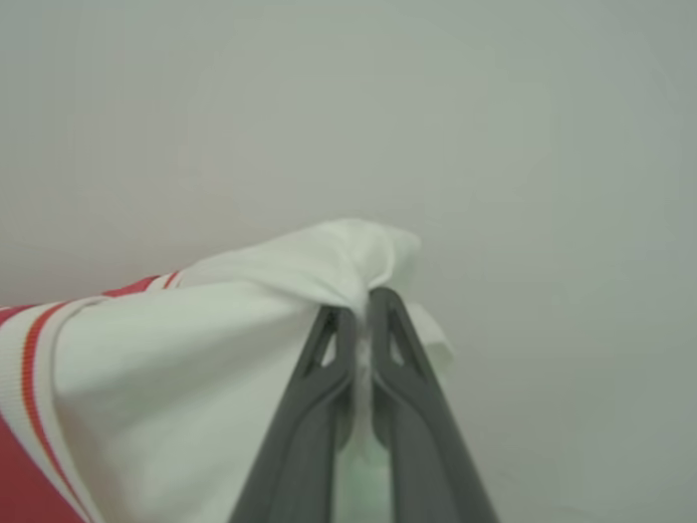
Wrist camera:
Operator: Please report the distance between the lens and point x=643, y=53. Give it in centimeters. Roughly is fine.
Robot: around 23 cm
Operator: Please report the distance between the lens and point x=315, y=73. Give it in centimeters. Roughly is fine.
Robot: around 25 cm
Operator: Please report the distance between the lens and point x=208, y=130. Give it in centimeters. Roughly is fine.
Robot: around 27 cm
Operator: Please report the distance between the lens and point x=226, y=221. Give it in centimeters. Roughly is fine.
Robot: around 29 cm
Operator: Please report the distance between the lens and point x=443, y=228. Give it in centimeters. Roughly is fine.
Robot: around 28 cm
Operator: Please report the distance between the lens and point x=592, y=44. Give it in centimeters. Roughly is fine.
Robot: around 23 cm
